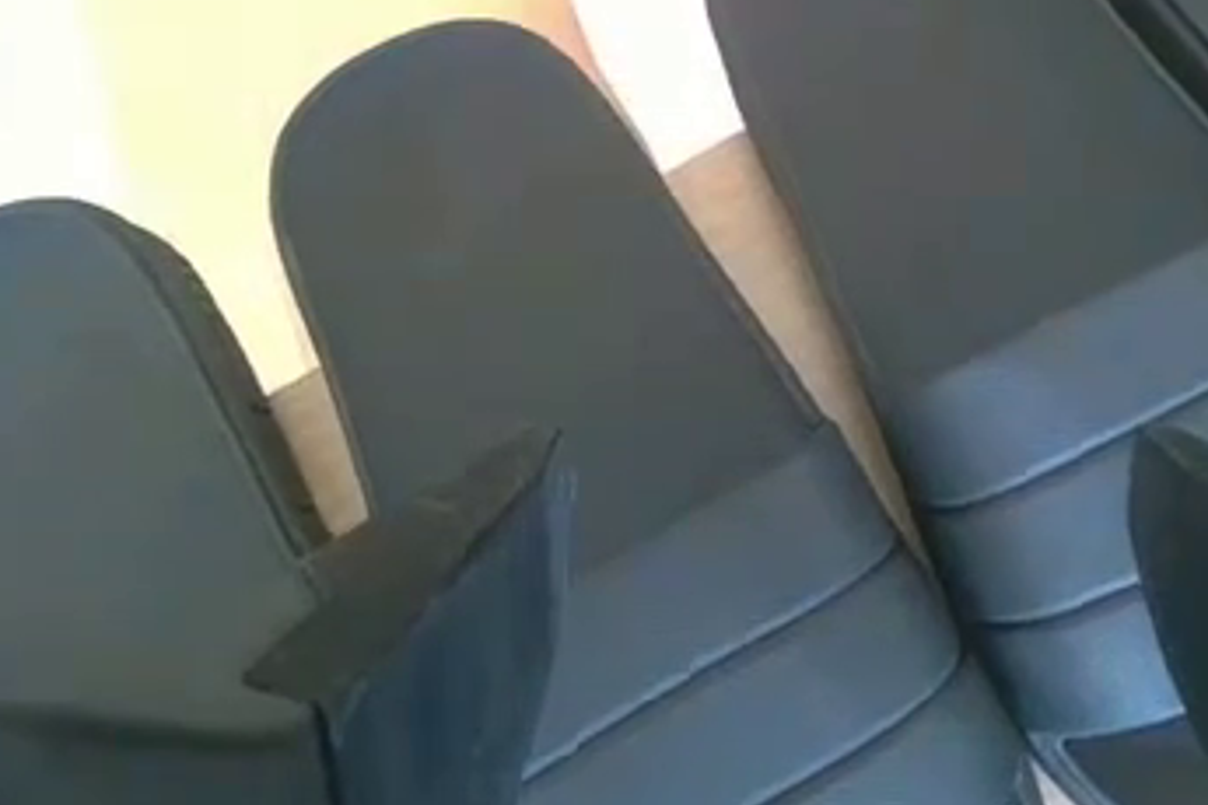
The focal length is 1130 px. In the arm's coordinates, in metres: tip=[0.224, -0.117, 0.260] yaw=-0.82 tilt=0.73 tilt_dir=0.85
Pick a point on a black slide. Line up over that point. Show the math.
Black slide: at (1062, 246)
Spot straight below the gripper: (855, 598)
Offset right in the image ≈ 0.041 m
Offset up in the image ≈ 0.066 m
Image right, in the arm's axes = (cos(yaw), sin(yaw)) = (cos(-0.82), sin(-0.82)) = (0.682, -0.731)
Image up, in the arm's axes = (-sin(yaw), cos(yaw)) = (0.731, 0.682)
Move = offset right * image right + offset up * image up = 0.041 * (0.682, -0.731) + 0.066 * (0.731, 0.682) = (0.076, 0.015) m
Goal = tip + move = (0.224, -0.117) + (0.076, 0.015) = (0.300, -0.102) m
Length of the move = sqrt(0.076^2 + 0.015^2) = 0.077 m
Lined up before the move (within 0.02 m)? 0.077 >= 0.02, so no
